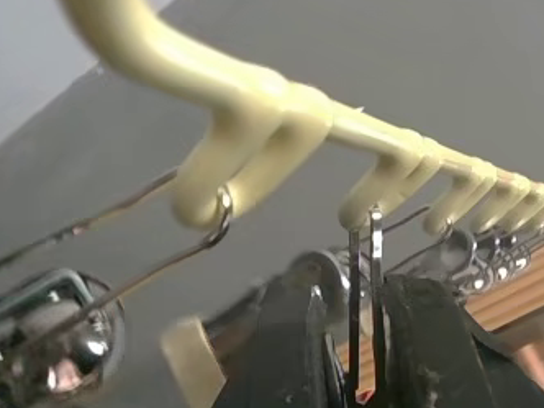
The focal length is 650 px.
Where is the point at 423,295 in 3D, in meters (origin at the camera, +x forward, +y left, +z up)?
(0.086, -0.021, -0.012)

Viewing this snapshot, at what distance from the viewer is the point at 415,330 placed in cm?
7.6

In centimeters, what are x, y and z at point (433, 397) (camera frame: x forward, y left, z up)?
(6.5, -1.7, -2.0)

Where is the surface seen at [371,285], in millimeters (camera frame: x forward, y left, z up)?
(98, -15, -12)

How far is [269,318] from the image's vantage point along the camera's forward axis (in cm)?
8.7

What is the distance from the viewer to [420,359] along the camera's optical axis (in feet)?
0.232

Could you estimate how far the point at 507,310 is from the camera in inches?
18.93

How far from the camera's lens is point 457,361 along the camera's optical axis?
0.229 feet

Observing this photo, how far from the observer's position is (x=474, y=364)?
69mm

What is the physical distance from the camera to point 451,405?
0.064m

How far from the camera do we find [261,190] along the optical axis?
3.86 inches

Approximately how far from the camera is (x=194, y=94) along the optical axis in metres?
0.082
